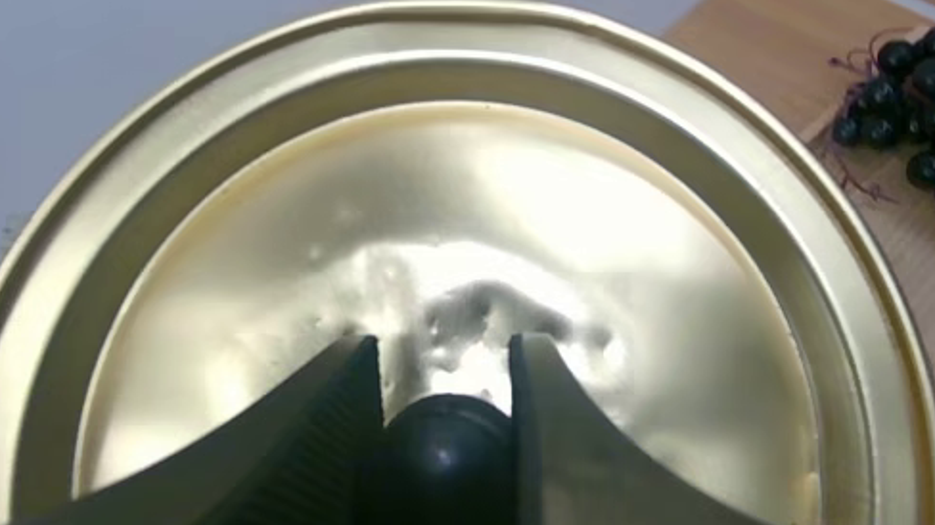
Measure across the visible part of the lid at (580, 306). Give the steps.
Physical size ≈ 16.7 cm
Edge pixels: (10, 254), (916, 338)
Apparent size = sqrt((916 - 10)^2 + (338 - 254)^2) = 910 px
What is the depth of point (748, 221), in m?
0.15
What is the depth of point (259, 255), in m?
0.15
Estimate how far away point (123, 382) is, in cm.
14.6
